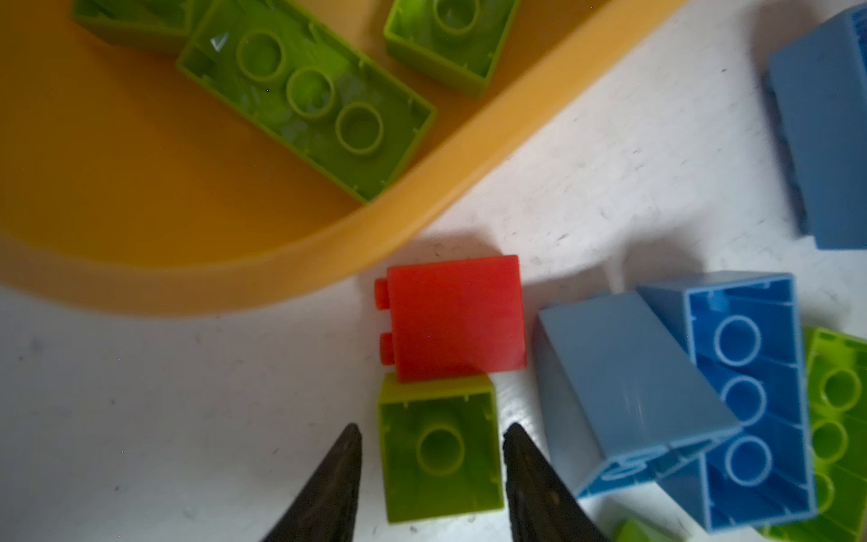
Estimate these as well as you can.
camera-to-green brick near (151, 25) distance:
0.081 m
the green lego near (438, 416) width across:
0.032 m
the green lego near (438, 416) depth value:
0.083 m
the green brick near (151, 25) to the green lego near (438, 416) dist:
0.124 m
